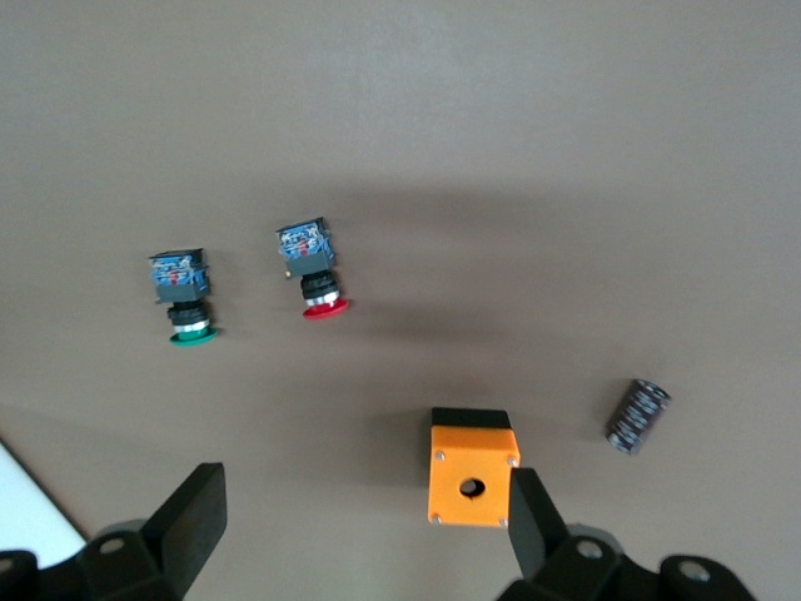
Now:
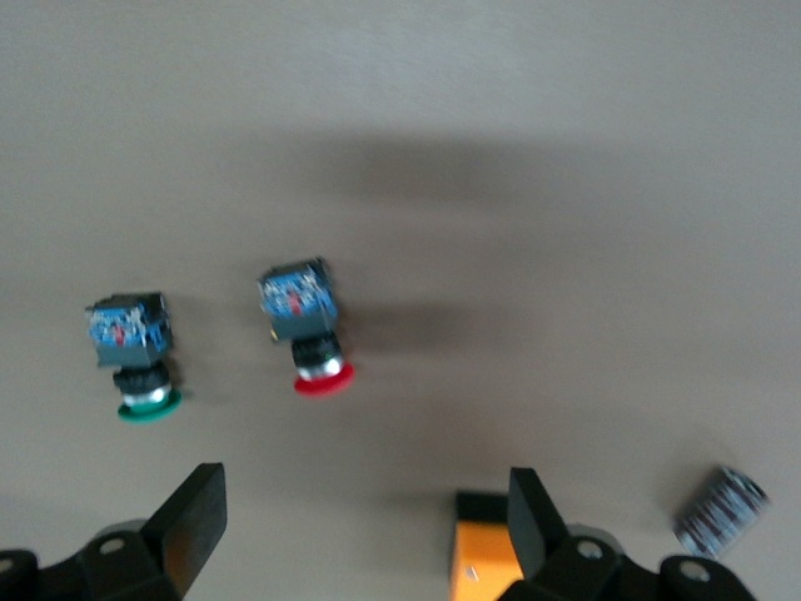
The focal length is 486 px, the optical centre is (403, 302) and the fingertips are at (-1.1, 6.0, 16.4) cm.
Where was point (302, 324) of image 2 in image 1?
[308, 263]
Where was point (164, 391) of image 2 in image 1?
[204, 324]
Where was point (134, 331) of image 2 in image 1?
[185, 273]
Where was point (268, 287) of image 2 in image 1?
[284, 236]
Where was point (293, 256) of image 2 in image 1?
[302, 217]
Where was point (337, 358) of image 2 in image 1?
[335, 292]
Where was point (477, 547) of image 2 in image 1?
[446, 438]
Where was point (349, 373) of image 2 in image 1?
[344, 303]
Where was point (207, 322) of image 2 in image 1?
[236, 271]
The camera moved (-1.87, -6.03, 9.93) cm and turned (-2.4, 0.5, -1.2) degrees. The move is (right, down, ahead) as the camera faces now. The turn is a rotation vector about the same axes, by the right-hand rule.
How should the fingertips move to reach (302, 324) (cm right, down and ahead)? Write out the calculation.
Same point in image 1: (308, 263)
Lens distortion: small
Corrected for the turn = (308, 263) rotated by (2.4, -0.5, 1.2) degrees = (304, 240)
Shift in y = 240 − 324 = -84 px
Pixels from centre = 240 − 302 = -62 px
Depth = (focal length × move down − pixels from centre × move ahead) ÷ shift = (486 × (-6.03) − (-62) × 9.93) ÷ (-84) = (-2930.58 − (-615.66)) ÷ (-84) = -2314.92 ÷ (-84) = 27.6 cm
Right of the camera = (x − centre x) × depth ÷ focal length = (302 − 403) × 27.6 ÷ 486 = -5.7 cm
Down from the camera = (y − centre y) × depth ÷ focal length = (324 − 302) × 27.6 ÷ 486 = 1.2 cm
From the fingertips = (right, down, depth) − fingertips = (-5.7, 1.2, 27.6) − (-1.1, 6.0, 16.4) = (-4.6, -4.8, 11.2) cm
Between the fingers? no
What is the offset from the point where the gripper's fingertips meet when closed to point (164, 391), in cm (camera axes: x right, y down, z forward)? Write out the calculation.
Same point in image 1: (204, 324)
Lens distortion: small
Corrected for the turn = (204, 324) rotated by (2.4, -0.5, 1.2) degrees = (199, 299)
Shift in y = 299 − 391 = -92 px
Pixels from centre = 299 − 302 = -3 px
Depth = (focal length × move down − pixels from centre × move ahead) ÷ shift = (486 × (-6.03) − (-3) × 9.93) ÷ (-92) = (-2930.58 − (-29.79)) ÷ (-92) = -2900.79 ÷ (-92) = 31.5 cm
Right of the camera = (x − centre x) × depth ÷ focal length = (164 − 403) × 31.5 ÷ 486 = -15.5 cm
Down from the camera = (y − centre y) × depth ÷ focal length = (391 − 302) × 31.5 ÷ 486 = 5.8 cm
From the fingertips = (right, down, depth) − fingertips = (-15.5, 5.8, 31.5) − (-1.1, 6.0, 16.4) = (-14.4, -0.2, 15.1) cm
Between the fingers? no
